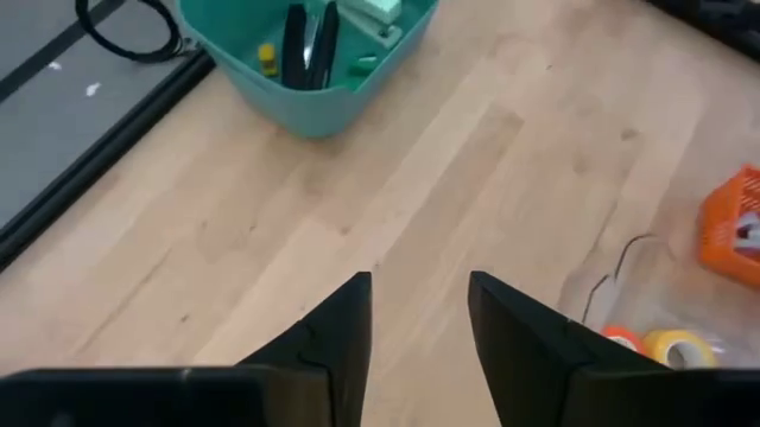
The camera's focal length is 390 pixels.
- Q: lateral offset of the yellow roll at pixel (666, 342) from the end effector's fingertips. Report lengths in inches.
= 10.8 right
- If the end effector travels 6.2 inches straight along where it's pointed, does it stop short of the yellow roll at pixel (666, 342)? True or false?
= true
- In the gripper frame, what's the up/down move from the current aim to the yellow roll at pixel (666, 342)? Report lengths in inches.
= 7.6 down
